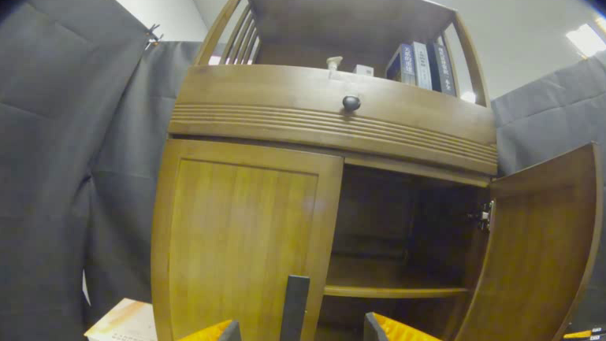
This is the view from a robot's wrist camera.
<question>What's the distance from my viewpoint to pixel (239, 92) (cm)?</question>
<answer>38.6 cm</answer>
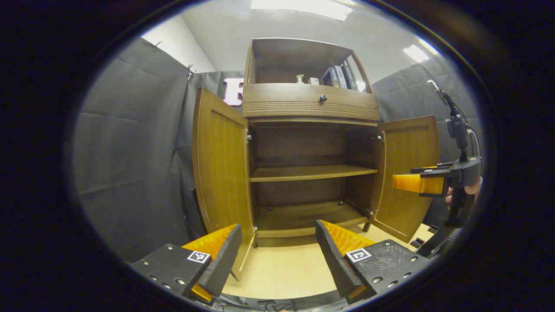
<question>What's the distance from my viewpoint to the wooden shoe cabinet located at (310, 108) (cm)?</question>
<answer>45.1 cm</answer>
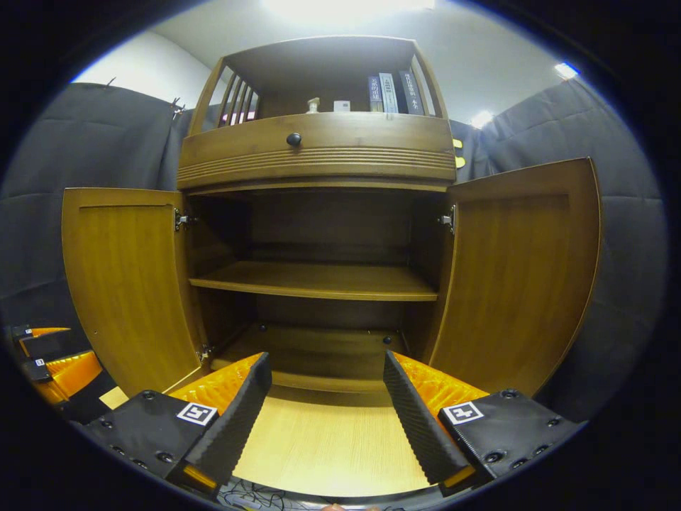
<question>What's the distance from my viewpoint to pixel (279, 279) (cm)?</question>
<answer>49.4 cm</answer>
